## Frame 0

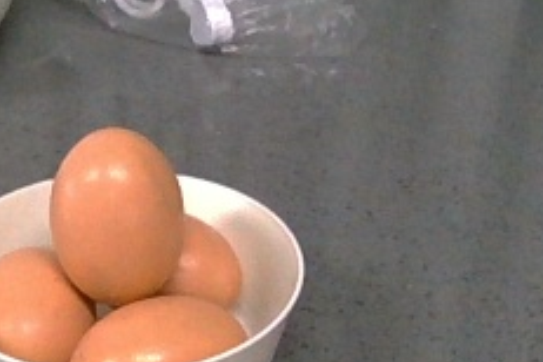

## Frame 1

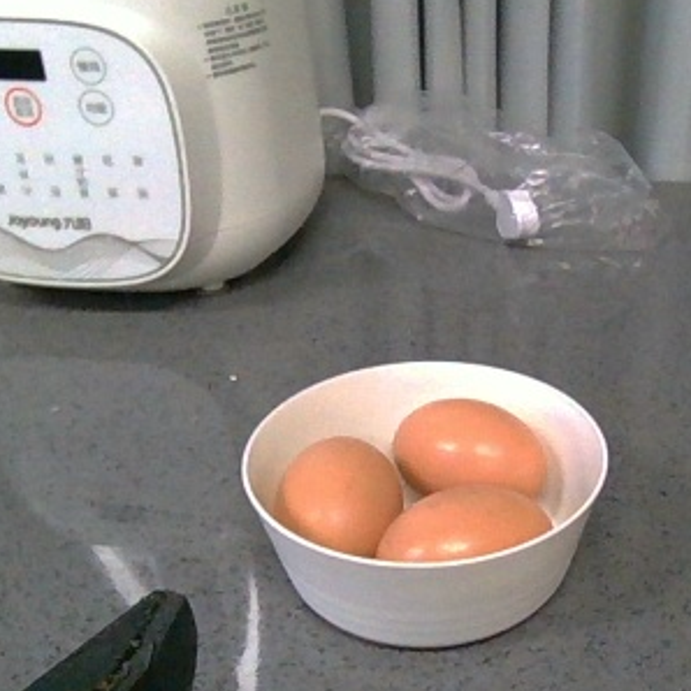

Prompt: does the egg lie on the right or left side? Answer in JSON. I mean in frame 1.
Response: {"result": "right"}

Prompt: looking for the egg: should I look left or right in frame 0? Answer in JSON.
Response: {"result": "left"}

